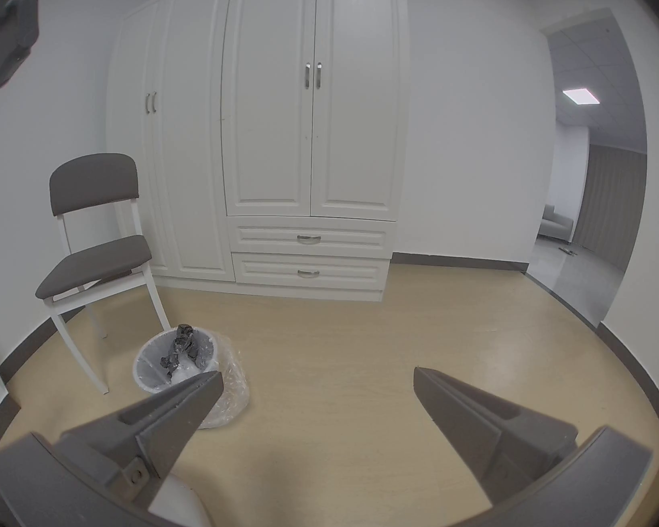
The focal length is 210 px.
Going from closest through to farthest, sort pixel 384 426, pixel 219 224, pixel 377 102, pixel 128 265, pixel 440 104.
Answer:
pixel 128 265, pixel 384 426, pixel 377 102, pixel 219 224, pixel 440 104

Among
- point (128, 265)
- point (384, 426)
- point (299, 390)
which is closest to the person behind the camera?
point (128, 265)

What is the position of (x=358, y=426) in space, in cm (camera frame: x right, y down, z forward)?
(9.4, 47.5, 51.1)

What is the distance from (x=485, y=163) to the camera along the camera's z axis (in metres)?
1.296

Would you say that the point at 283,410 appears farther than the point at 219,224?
No

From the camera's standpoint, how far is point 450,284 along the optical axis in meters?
1.367

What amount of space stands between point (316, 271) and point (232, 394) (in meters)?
0.700

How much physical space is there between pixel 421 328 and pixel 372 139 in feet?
2.882

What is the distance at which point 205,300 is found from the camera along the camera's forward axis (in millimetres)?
1014

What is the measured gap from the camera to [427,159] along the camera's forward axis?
131.3 centimetres

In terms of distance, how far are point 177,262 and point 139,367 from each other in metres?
0.810

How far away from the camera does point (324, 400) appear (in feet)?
1.921

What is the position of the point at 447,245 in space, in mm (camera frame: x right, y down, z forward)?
(958, -148, 1568)

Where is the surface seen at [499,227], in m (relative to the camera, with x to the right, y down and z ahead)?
(1.463, -0.317, 1.499)

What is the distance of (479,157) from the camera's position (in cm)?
128.5

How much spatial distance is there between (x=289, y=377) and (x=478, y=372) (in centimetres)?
74.8

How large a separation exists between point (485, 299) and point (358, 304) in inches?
35.03

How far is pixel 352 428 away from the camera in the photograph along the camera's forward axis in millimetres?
503

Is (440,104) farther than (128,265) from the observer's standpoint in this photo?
Yes

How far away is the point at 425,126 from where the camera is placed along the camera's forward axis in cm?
122.5

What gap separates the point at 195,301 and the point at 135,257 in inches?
24.10

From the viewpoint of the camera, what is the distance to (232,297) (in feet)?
3.506

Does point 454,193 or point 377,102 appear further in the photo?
point 454,193
